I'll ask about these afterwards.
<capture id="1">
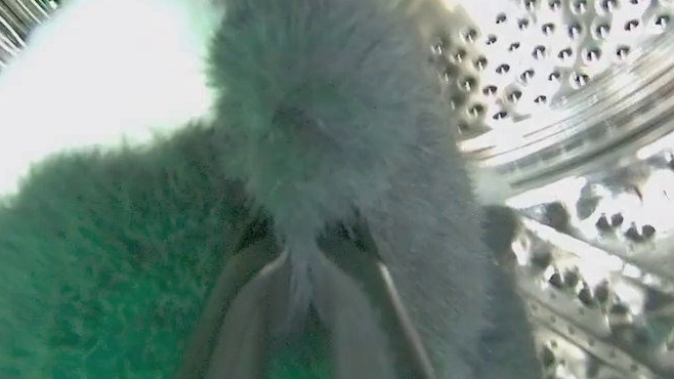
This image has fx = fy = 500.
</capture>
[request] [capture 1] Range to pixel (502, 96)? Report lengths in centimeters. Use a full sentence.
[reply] From where the picture was taken, pixel (502, 96) is about 31.6 cm away.
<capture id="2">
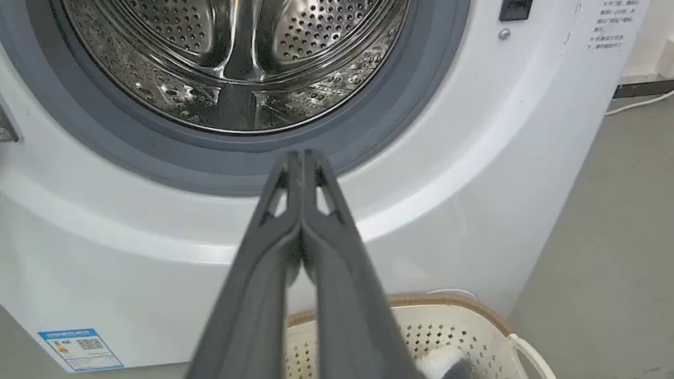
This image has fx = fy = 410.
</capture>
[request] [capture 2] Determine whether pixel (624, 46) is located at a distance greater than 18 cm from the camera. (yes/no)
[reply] yes
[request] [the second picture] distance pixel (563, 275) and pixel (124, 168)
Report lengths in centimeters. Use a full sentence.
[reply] Pixel (563, 275) and pixel (124, 168) are 66.5 cm apart.
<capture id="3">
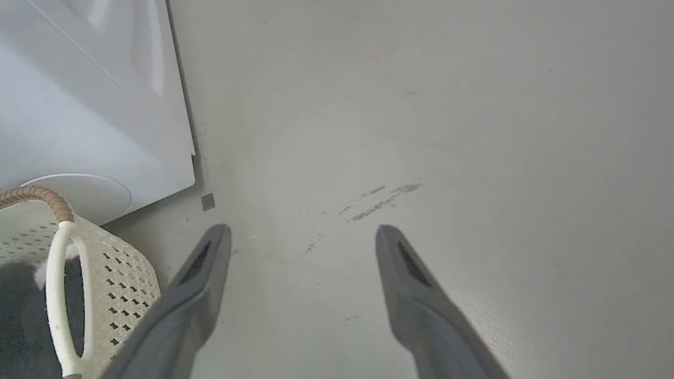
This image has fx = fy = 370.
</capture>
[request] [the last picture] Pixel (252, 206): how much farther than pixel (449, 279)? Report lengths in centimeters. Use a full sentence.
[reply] Measured from the camera, pixel (252, 206) sits behind pixel (449, 279) by 6.9 cm.
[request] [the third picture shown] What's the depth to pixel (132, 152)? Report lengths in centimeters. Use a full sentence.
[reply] The camera is separated from pixel (132, 152) by 31.8 cm.
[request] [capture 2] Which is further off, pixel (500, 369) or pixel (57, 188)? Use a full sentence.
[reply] Measured from the camera, the farther of pixel (500, 369) and pixel (57, 188) is pixel (500, 369).
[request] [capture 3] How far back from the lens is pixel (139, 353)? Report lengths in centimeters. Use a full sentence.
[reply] Pixel (139, 353) sits 6.4 cm from the camera.
